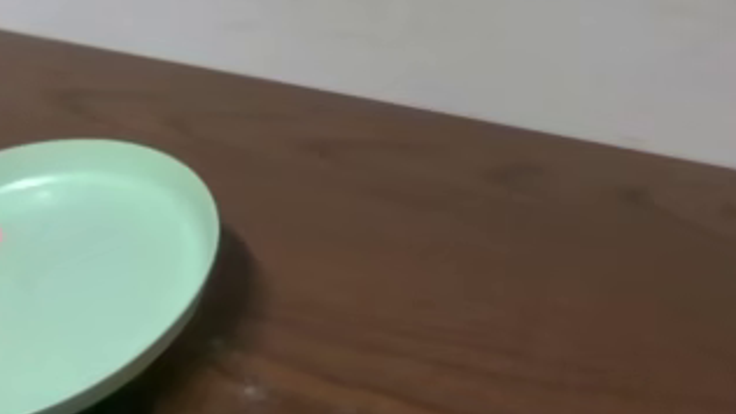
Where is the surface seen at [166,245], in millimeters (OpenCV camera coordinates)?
(-97, 18, 361)

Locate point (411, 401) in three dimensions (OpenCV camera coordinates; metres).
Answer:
(0.019, 0.088, 0.344)

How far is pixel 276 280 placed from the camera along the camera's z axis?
16.04 inches

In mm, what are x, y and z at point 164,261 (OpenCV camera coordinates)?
(-96, 26, 353)

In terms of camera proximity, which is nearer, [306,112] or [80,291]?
[80,291]

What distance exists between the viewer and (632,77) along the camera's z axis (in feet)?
1.93

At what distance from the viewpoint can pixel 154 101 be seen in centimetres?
57.6

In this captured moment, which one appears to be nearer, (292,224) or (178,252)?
(178,252)

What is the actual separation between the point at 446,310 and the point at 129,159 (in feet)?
0.61

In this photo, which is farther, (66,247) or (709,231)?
(709,231)

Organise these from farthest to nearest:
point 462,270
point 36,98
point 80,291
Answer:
point 36,98 → point 462,270 → point 80,291

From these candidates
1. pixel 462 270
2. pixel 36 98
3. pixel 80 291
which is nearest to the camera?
pixel 80 291

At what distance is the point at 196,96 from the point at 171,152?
0.10m

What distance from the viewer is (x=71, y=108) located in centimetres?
55.0

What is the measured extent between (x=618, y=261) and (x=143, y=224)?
28.4cm

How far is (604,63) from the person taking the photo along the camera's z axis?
58.6 cm

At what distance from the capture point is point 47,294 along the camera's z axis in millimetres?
346

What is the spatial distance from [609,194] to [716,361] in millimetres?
173

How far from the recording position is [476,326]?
1.302ft

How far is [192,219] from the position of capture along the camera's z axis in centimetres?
36.4

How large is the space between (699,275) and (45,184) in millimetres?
385

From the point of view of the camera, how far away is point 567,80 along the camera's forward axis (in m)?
0.60

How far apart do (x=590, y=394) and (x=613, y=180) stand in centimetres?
23.9
